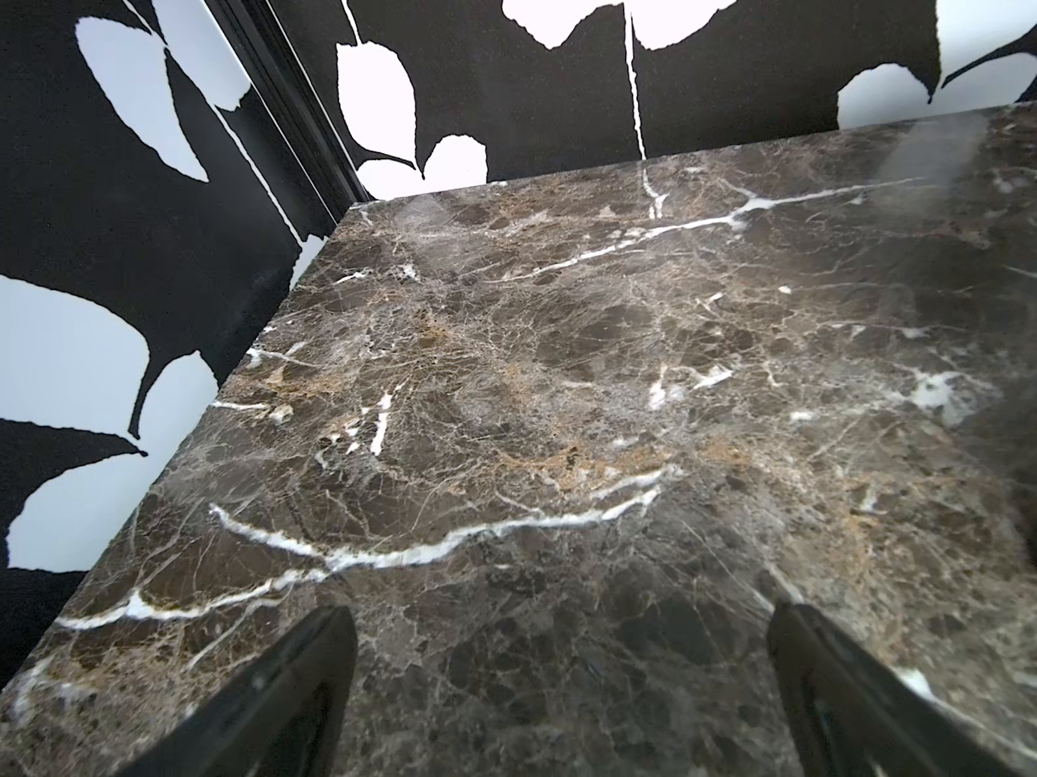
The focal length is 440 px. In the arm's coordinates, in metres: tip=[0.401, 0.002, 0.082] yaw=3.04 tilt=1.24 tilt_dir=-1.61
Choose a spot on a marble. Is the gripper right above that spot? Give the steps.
Marble: at (599, 408)
Where the gripper would land: (599, 691)
Error right in the image ≈ 0.007 m
Error up in the image ≈ 0.109 m
Image right, in the arm's axes = (cos(yaw), sin(yaw)) = (cos(3.04), sin(3.04)) = (-0.995, 0.101)
Image up, in the arm's axes = (-sin(yaw), cos(yaw)) = (-0.101, -0.995)
Move = error right · image right + error up · image up = 0.007 · (-0.995, 0.101) + 0.109 · (-0.101, -0.995) = (-0.018, -0.108) m
New position = tip + move = (0.401, 0.002) + (-0.018, -0.108) = (0.383, -0.106) m
Length of the move = √((-0.018)² + (-0.108)²) = 0.109 m
Lined up (within 0.02 m)? 0.109 ≥ 0.02, so no
